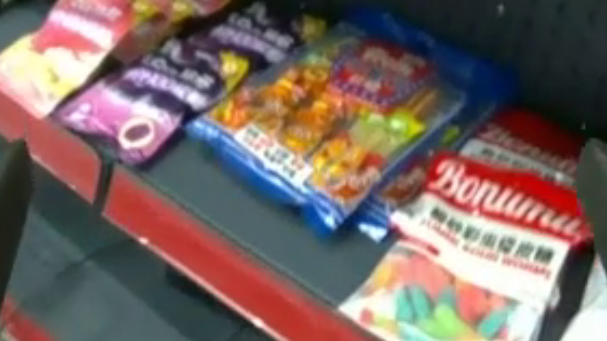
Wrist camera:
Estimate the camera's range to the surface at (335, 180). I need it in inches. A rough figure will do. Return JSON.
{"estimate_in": 21}
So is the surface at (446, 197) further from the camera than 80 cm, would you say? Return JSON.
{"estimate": false}
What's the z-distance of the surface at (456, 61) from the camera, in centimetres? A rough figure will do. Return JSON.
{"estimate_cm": 64}
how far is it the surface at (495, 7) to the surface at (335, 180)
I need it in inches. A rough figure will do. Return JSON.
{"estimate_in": 9}
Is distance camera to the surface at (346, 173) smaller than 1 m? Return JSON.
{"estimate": true}
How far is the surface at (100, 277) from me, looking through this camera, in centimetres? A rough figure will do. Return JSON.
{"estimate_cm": 99}
